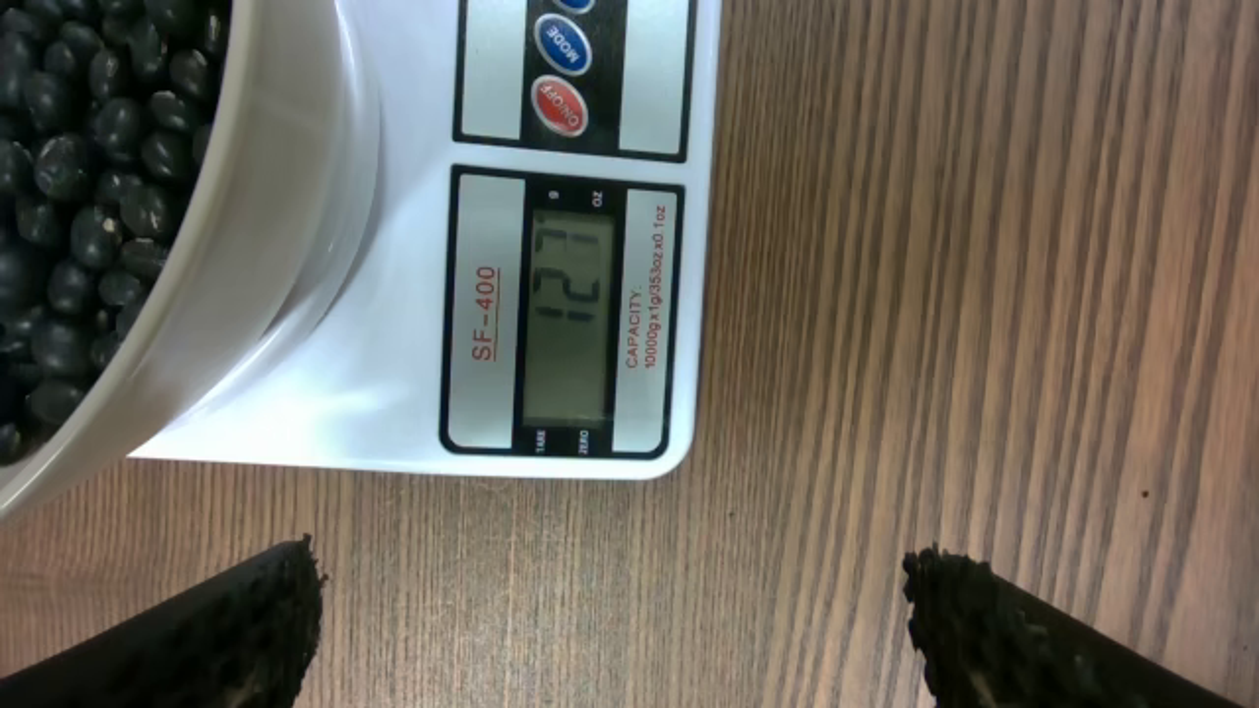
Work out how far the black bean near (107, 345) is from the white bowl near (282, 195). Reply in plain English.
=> Going straight from the black bean near (107, 345) to the white bowl near (282, 195) covers 5.5 cm.
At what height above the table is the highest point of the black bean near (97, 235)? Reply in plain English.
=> The top of the black bean near (97, 235) is 6.1 cm above the table.
